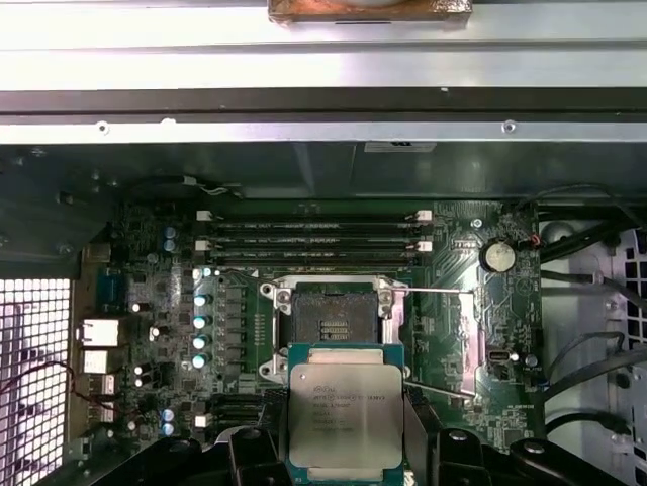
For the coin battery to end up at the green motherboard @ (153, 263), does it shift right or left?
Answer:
Left.
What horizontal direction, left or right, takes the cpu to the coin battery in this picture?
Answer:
Right.
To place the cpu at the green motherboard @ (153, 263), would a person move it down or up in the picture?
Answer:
Up.
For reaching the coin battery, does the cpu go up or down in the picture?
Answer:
Up.
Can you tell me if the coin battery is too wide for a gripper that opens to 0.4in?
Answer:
Yes.
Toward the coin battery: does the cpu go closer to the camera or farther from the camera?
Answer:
Farther.
